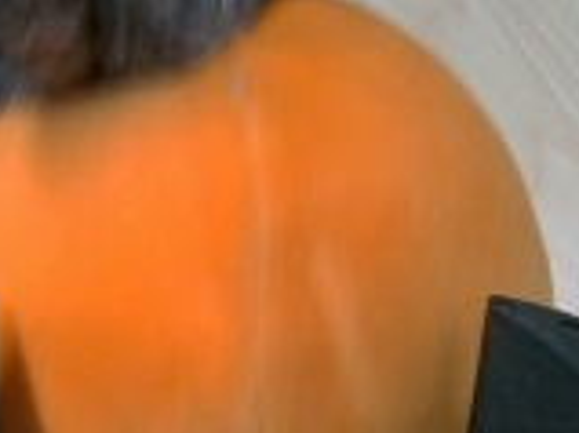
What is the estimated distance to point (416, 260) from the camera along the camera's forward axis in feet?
0.323

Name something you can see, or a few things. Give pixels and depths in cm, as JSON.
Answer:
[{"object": "fruit", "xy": [205, 362], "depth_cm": 9.1}]

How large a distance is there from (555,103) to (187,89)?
0.184 meters

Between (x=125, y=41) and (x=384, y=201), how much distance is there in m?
0.045

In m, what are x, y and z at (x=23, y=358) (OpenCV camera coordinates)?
(-0.031, 0.017, 0.088)

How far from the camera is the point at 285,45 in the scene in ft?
0.421

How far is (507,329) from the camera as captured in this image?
0.308 feet

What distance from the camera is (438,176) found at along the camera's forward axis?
0.109 meters

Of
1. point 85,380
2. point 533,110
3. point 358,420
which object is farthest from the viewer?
point 533,110

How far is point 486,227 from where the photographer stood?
11.2 centimetres

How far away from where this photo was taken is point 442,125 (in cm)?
11.3

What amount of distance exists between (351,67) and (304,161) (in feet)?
0.077

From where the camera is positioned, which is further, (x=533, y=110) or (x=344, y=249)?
(x=533, y=110)

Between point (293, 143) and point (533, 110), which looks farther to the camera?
point (533, 110)

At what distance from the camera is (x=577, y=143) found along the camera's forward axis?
26.2 centimetres

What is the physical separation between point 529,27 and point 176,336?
246mm

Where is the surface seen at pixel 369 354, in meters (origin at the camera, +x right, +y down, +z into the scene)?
(0.009, 0.017, 0.098)

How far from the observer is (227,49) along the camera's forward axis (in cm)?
12.5
